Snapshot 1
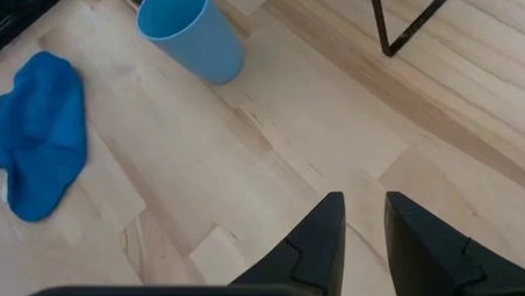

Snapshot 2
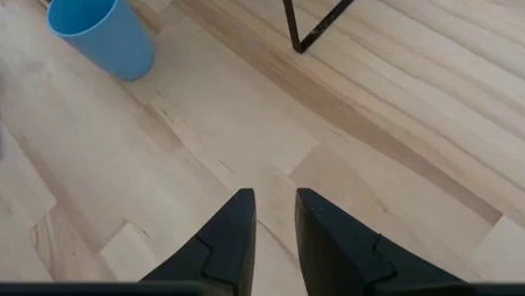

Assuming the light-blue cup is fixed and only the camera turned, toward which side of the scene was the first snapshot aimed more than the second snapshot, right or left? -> Left.
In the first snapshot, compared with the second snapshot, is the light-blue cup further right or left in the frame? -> Right.
